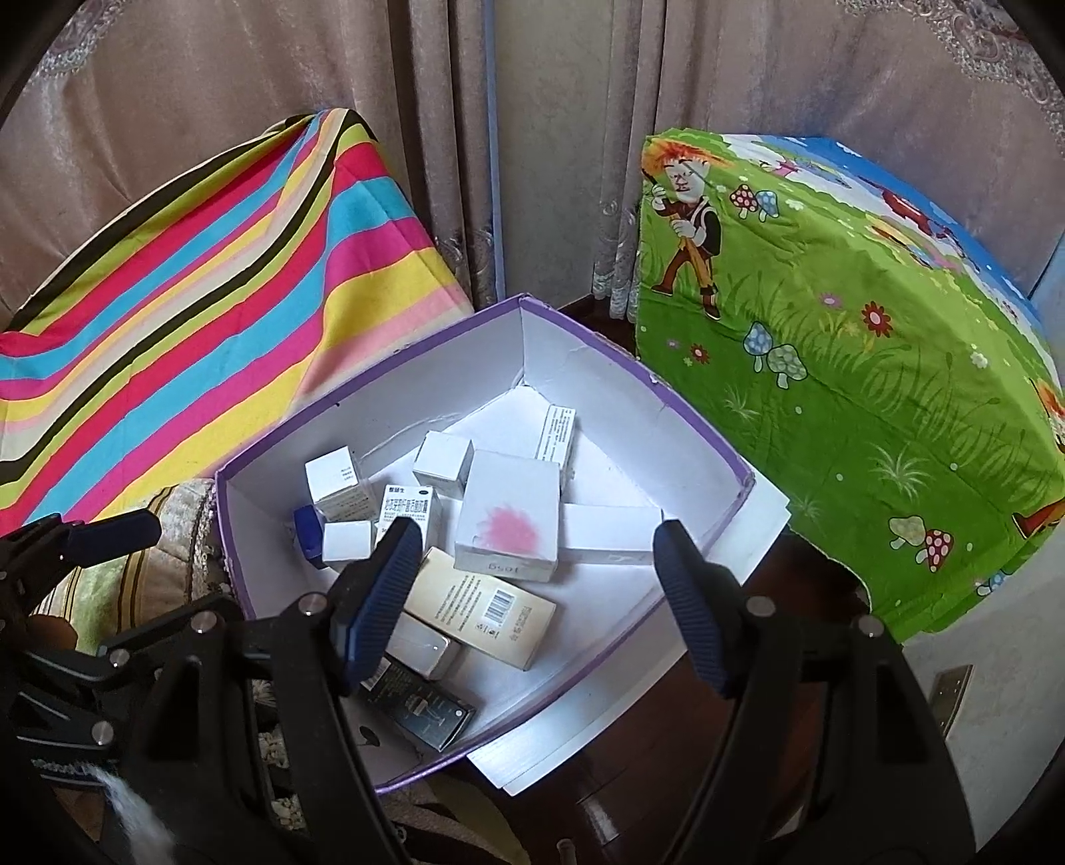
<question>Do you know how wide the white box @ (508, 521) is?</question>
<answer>6.4 cm.</answer>
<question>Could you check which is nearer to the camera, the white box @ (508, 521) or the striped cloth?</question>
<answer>The white box.</answer>
